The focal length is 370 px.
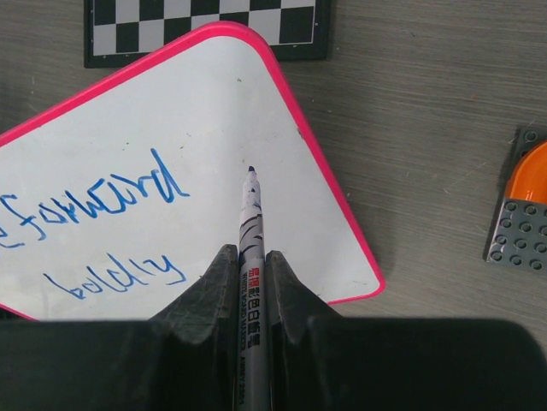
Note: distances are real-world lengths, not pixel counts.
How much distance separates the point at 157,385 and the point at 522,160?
373 mm

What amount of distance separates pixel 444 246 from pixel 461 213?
3.6 centimetres

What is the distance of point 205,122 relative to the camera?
21.5 cm

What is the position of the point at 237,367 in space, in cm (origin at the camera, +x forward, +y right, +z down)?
(9.4, -0.9, 4.2)

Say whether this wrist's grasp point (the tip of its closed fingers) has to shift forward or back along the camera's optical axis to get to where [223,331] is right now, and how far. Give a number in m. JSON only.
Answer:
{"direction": "back", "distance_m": 0.072}

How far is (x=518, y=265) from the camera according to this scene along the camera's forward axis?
34.7 centimetres

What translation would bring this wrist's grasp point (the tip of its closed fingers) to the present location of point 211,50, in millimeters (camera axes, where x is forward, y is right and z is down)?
(32, -23, -96)

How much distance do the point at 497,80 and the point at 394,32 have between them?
10.6 centimetres

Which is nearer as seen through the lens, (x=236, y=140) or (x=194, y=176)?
(x=236, y=140)

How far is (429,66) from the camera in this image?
1.189 feet

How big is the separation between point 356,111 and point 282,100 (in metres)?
0.207

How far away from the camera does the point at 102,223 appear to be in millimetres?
292

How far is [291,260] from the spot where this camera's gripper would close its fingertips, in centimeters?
18.1

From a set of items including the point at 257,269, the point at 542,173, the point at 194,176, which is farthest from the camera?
the point at 542,173

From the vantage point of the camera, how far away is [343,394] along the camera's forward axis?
32 millimetres

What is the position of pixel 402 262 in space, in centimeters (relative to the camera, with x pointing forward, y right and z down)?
(39.0, 13.4, 6.0)

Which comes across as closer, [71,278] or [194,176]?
[194,176]

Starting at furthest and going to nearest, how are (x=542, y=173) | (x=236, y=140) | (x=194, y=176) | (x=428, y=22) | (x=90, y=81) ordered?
1. (x=90, y=81)
2. (x=428, y=22)
3. (x=542, y=173)
4. (x=194, y=176)
5. (x=236, y=140)

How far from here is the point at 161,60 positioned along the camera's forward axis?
18.6cm

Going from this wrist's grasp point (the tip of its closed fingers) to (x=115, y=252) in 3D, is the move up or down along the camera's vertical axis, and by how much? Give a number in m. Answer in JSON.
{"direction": "down", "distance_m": 0.022}

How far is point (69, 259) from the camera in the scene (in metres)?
0.336

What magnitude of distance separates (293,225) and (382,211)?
143mm

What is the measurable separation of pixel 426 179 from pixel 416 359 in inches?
14.63

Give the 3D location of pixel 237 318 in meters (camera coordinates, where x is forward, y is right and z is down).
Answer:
(0.103, -0.010, 0.032)

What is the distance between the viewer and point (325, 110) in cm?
39.8

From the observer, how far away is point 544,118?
0.337 m

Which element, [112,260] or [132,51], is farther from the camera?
[132,51]
